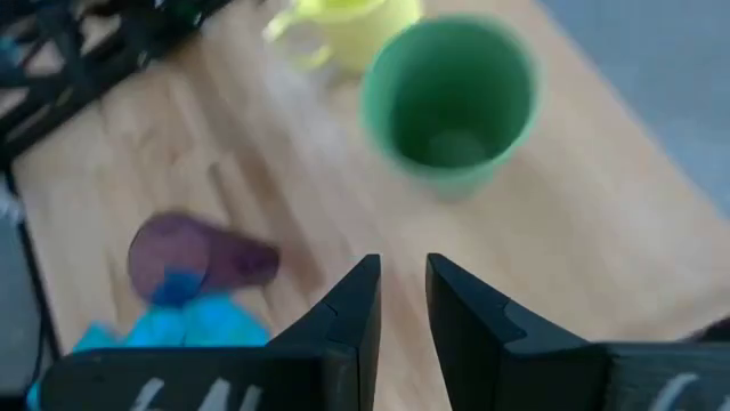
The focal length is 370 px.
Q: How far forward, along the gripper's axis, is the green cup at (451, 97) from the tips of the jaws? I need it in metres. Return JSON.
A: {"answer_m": 0.166}
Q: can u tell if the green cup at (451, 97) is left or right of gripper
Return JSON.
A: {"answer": "right"}
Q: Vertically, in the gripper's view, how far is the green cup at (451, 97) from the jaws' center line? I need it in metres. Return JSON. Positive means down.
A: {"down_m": -0.036}
